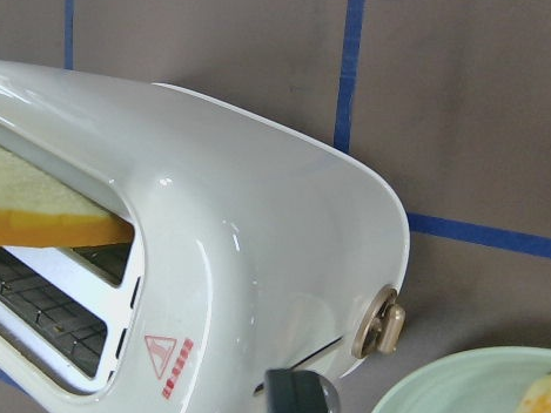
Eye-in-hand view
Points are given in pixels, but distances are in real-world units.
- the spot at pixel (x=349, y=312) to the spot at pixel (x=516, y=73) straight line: 0.142m
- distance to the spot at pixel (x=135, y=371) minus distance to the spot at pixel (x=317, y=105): -0.133m
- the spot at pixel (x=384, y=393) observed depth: 0.327m
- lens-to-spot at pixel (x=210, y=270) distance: 0.173m
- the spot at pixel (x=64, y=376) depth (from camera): 0.221m
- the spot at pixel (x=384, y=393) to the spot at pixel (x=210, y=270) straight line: 0.198m
